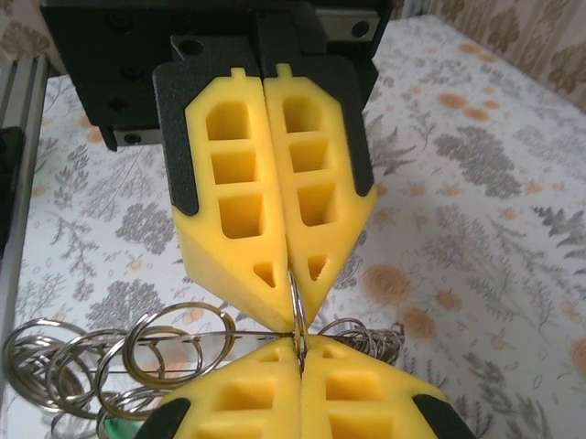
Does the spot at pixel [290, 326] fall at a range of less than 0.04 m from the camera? no
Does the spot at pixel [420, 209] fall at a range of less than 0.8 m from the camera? yes
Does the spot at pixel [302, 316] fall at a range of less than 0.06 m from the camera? no
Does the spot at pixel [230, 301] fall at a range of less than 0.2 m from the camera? yes
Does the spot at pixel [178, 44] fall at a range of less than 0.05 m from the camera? no
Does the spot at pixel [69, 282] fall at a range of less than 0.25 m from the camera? no
